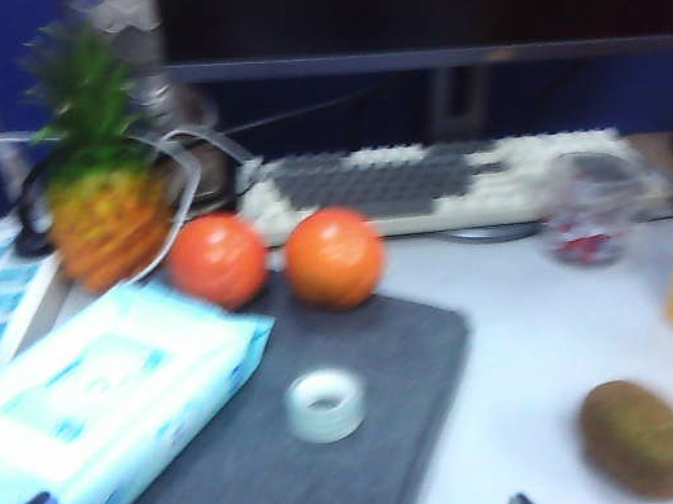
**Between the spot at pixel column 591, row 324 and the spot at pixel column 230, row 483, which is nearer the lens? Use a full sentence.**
Between the spot at pixel column 230, row 483 and the spot at pixel column 591, row 324, the lens is nearest to the spot at pixel column 230, row 483.

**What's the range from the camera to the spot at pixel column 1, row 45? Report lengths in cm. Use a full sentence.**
The estimated depth of the spot at pixel column 1, row 45 from the camera is 61.3 cm.

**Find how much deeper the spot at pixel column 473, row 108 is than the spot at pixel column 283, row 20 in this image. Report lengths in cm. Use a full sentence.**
The spot at pixel column 473, row 108 is more remote from the camera than the spot at pixel column 283, row 20 by 16.7 cm.

